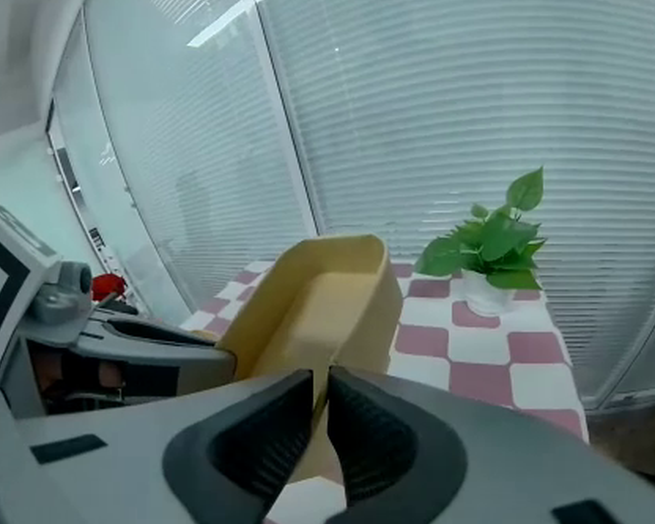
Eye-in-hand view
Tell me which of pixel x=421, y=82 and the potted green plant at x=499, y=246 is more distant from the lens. Pixel x=421, y=82.
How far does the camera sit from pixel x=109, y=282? 1528 millimeters.
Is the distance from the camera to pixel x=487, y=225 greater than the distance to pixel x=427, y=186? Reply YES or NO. NO.
